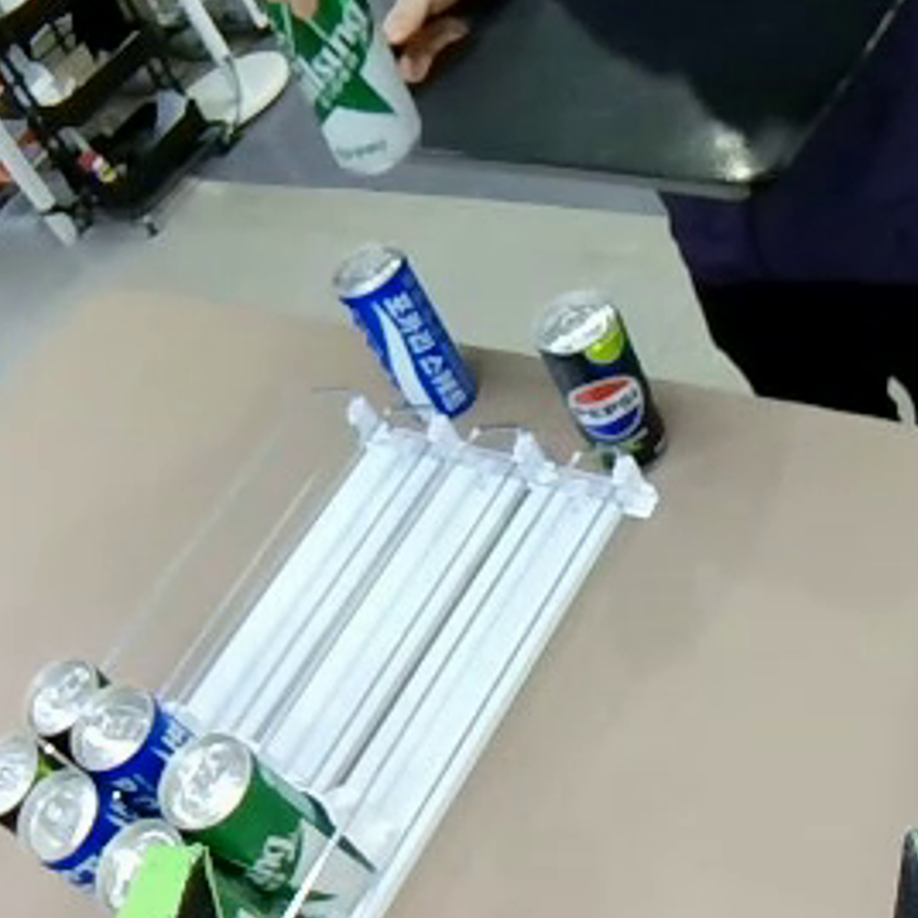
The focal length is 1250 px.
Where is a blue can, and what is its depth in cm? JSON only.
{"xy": [375, 279], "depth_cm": 79.2}
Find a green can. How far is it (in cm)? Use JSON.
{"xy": [224, 799], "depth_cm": 54.8}
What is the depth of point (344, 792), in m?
0.692
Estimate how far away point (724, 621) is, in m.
0.690
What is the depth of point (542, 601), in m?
0.735
